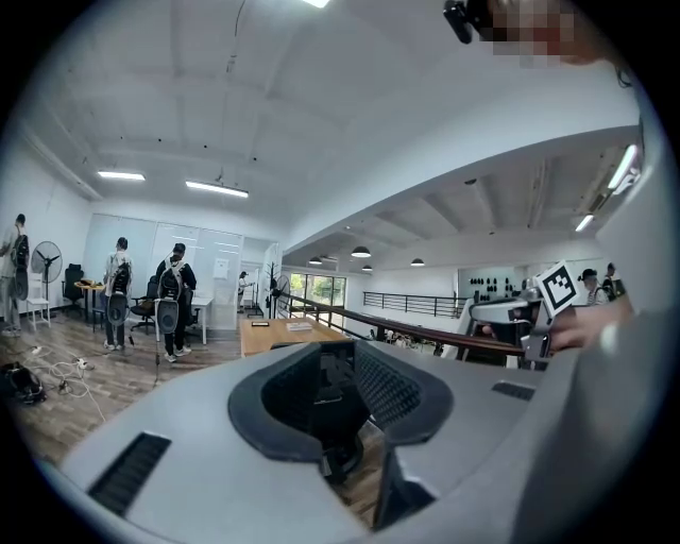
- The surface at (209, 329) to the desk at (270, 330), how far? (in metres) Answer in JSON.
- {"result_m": 2.80}
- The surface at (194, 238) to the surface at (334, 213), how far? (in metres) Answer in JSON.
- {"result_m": 3.37}
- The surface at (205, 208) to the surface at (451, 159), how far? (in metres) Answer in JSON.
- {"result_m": 4.72}
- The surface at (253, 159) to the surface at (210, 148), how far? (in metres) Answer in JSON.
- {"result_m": 0.92}
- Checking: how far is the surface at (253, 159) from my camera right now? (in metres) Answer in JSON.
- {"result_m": 2.75}
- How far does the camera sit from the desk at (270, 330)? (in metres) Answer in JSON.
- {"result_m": 1.64}
